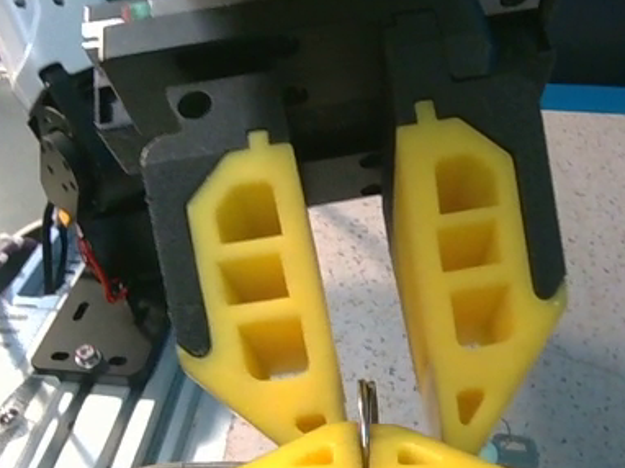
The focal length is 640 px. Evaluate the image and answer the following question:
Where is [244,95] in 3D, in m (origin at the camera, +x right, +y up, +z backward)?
(-0.012, 0.026, -0.120)

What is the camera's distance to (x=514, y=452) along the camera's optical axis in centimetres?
33.3

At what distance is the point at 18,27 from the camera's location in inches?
13.21

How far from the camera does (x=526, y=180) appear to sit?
4.36 inches

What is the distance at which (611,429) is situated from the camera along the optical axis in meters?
0.340

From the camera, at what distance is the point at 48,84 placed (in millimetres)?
338

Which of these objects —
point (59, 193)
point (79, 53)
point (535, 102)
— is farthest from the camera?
point (59, 193)

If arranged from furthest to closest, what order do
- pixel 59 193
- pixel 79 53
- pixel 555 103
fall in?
pixel 555 103 > pixel 59 193 > pixel 79 53

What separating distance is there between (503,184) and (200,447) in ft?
0.944

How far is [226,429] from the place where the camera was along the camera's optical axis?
0.359 meters

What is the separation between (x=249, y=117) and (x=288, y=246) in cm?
2.6

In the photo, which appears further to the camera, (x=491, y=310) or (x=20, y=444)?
(x=20, y=444)

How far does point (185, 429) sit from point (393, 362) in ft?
0.407

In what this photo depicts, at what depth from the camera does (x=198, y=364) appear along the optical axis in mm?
109

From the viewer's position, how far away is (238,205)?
11.5 cm

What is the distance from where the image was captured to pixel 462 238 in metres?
0.112

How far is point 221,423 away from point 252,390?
270 millimetres

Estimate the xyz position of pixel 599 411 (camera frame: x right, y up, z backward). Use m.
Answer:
(0.161, -0.100, -0.349)

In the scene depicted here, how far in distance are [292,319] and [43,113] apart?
285mm

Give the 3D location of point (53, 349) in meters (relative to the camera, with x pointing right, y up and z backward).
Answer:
(-0.153, -0.068, -0.391)

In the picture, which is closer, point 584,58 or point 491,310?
point 491,310

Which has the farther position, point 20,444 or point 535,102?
point 20,444
